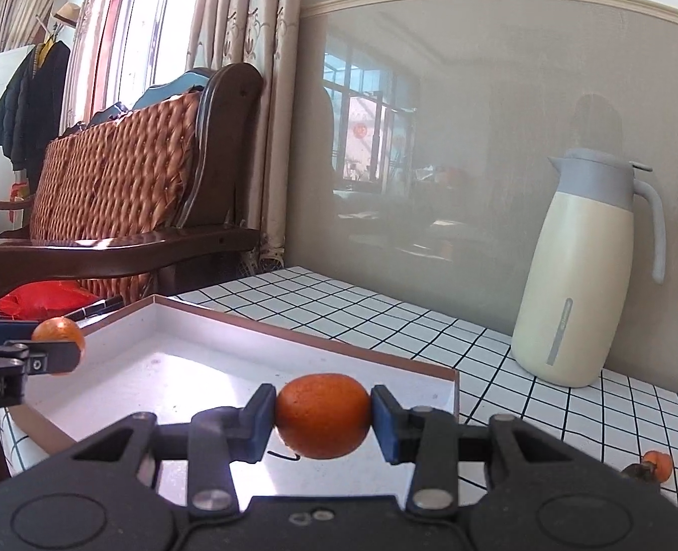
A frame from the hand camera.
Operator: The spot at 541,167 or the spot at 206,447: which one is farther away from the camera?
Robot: The spot at 541,167.
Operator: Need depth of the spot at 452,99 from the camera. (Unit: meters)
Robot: 0.539 metres.
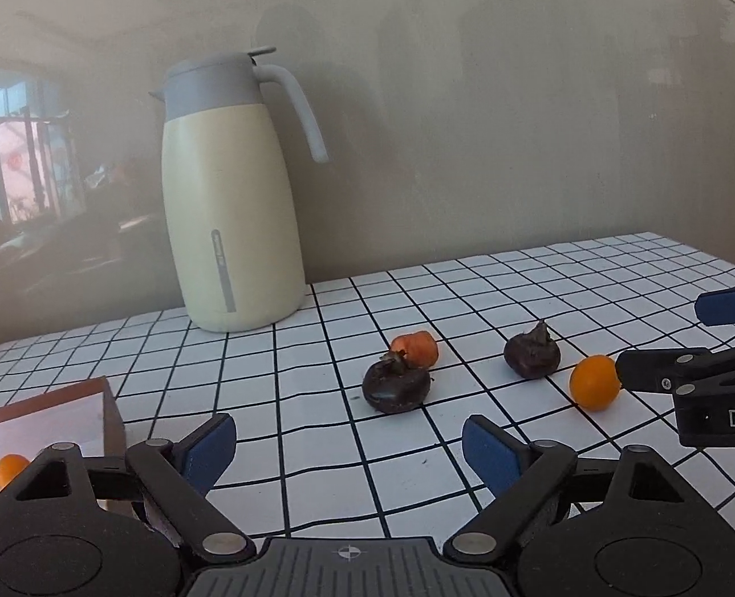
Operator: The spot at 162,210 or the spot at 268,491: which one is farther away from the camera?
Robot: The spot at 162,210.
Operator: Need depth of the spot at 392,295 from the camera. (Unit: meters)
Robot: 0.460 metres.
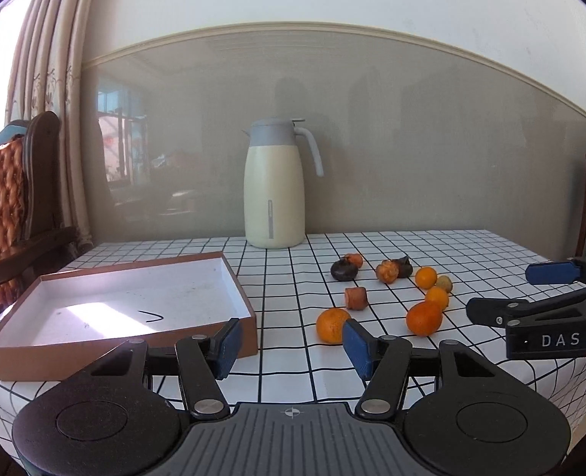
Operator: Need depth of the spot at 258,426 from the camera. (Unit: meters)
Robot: 0.052 metres.
